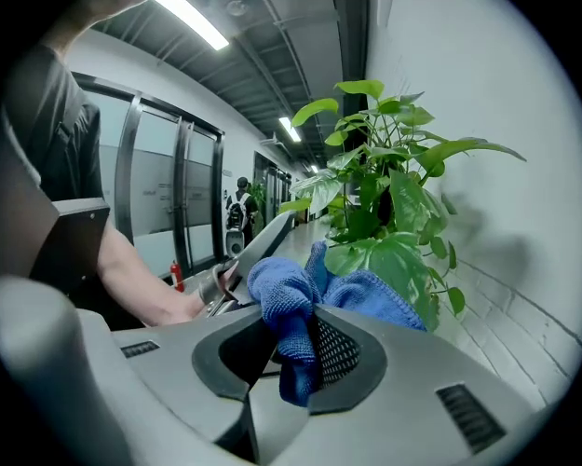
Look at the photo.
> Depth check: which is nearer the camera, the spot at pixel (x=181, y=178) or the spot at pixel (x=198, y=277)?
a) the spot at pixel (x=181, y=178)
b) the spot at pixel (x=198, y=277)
a) the spot at pixel (x=181, y=178)
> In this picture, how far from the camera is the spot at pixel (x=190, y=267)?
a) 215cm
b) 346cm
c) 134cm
a) 215cm
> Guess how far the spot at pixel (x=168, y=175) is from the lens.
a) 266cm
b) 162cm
b) 162cm
